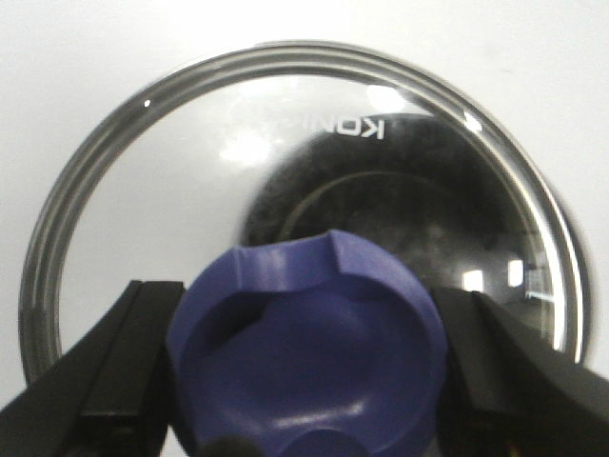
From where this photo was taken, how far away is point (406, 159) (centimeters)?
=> 26.4 cm
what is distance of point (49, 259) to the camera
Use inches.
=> 7.6 in
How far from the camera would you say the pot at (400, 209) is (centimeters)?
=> 27.0 cm
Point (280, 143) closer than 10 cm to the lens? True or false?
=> false
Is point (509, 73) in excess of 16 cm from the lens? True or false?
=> true
